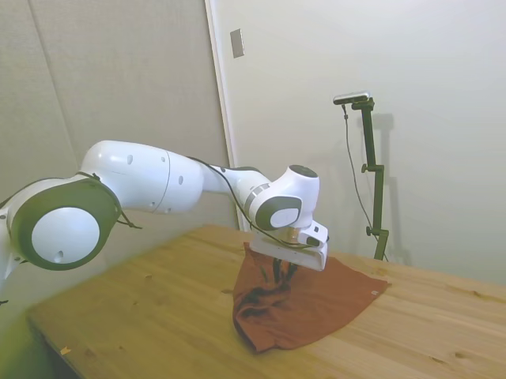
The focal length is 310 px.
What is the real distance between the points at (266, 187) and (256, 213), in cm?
6.1
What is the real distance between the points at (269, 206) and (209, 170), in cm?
14.5
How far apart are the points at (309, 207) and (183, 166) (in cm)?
31.2
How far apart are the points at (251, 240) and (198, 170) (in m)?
0.329
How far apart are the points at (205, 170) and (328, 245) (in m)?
0.357
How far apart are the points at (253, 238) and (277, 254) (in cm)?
7.4
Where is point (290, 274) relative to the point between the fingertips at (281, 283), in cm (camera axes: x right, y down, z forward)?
1.9, -3.6, -3.8
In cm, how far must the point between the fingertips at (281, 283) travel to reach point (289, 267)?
7.5
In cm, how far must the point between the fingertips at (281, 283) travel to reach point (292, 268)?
7.5
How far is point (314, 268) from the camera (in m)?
0.774
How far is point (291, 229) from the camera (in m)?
0.721
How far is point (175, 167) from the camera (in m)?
0.498
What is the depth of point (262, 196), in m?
0.644
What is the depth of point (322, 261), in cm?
75.3
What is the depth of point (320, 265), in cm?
76.4
